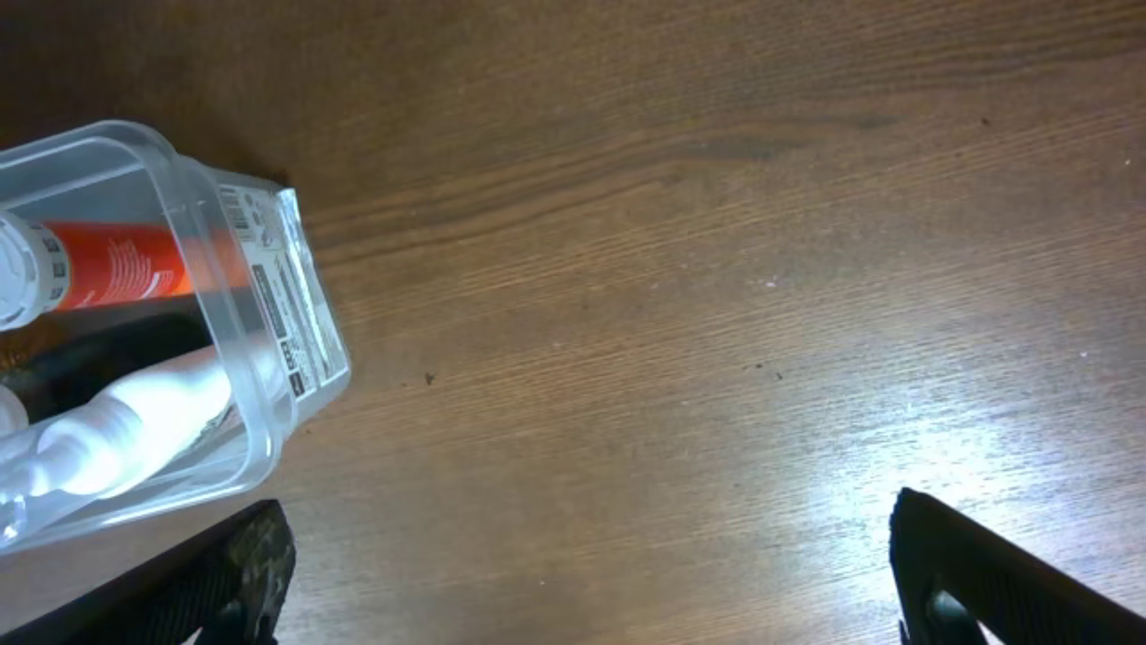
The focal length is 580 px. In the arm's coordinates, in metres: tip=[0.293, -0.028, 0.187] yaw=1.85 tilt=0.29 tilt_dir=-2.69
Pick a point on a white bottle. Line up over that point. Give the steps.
White bottle: at (110, 441)
Where the gripper would land: (590, 335)
Error right in the picture ≈ -0.156 m
Error up in the picture ≈ -0.020 m
Picture right, in the arm's axes = (cos(yaw), sin(yaw)) = (cos(1.85), sin(1.85)) = (-0.276, 0.961)
Picture up, in the arm's axes = (-sin(yaw), cos(yaw)) = (-0.961, -0.276)
Move = error right · picture right + error up · picture up = -0.156 · (-0.276, 0.961) + (-0.020) · (-0.961, -0.276) = (0.062, -0.144) m
Target = tip + move = (0.293, -0.028) + (0.062, -0.144) = (0.355, -0.172) m
Length of the move = √(0.062² + (-0.144)²) = 0.157 m
Lined up to begin with (within 0.02 m)? 0.157 ≥ 0.02, so no
